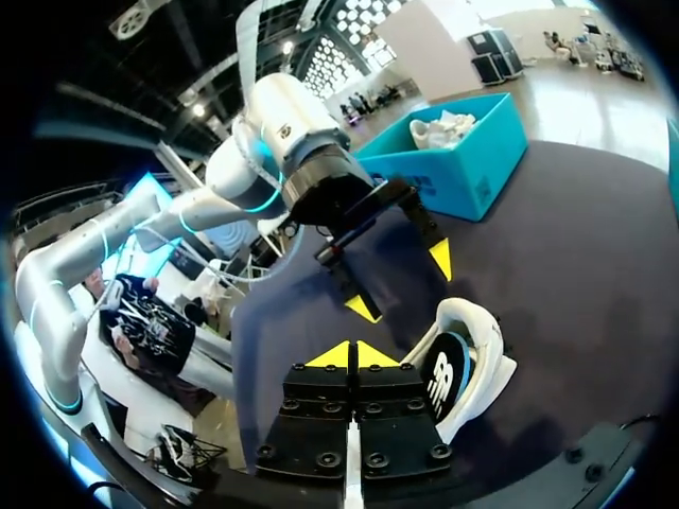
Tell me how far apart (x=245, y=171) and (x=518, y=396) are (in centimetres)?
42.1

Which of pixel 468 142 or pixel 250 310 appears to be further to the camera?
pixel 250 310

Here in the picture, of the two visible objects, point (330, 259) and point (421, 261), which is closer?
point (330, 259)

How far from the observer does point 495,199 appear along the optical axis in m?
0.341

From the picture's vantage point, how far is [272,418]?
31.9 centimetres

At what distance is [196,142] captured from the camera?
4954mm

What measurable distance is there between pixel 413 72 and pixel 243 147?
235.93 inches

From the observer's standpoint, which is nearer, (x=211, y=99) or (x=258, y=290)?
(x=258, y=290)

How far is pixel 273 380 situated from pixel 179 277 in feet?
14.183

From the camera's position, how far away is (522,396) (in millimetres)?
148

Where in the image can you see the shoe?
(459,366)

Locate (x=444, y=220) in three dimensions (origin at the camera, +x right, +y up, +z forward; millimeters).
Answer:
(171, 78, 398)

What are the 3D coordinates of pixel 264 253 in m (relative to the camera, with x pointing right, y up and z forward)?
(-1.375, 0.104, 3.231)

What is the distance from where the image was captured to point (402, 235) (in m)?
0.446

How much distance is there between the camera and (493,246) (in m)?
0.291

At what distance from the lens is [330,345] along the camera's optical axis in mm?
370

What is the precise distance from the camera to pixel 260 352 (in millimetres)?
481

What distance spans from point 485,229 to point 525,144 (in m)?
0.293
